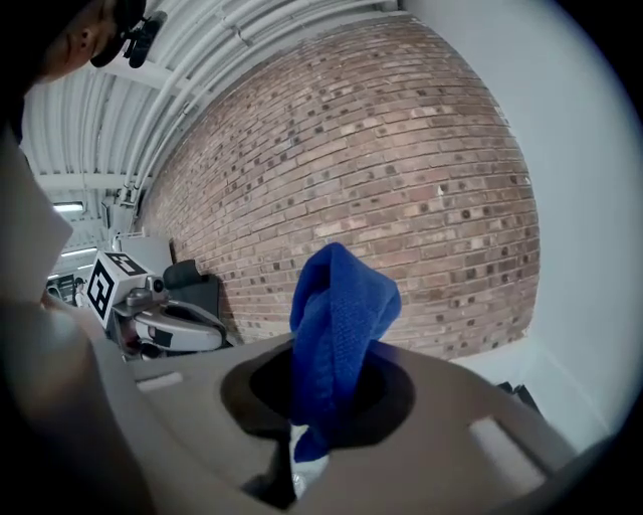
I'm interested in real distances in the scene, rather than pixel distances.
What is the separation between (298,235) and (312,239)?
0.245 feet

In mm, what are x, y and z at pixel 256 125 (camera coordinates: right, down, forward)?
(-393, -786, 691)

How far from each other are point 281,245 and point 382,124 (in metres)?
0.73

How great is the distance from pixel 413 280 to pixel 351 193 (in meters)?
0.44

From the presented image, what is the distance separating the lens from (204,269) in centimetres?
104.6

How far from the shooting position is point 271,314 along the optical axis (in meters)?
0.85

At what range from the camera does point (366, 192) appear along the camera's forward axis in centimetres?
57.4

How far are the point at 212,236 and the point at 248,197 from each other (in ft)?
1.47

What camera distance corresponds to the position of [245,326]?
0.97 metres

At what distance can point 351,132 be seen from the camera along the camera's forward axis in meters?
0.55

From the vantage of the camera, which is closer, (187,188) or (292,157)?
(292,157)

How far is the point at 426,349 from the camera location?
578mm

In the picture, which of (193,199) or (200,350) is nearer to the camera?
(200,350)

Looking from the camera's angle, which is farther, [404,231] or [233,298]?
[233,298]

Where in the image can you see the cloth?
(337, 337)

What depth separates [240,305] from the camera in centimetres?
94.3

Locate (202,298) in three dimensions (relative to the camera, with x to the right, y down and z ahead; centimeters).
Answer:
(-84.9, 29.0, 88.7)

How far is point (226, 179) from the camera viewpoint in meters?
0.82
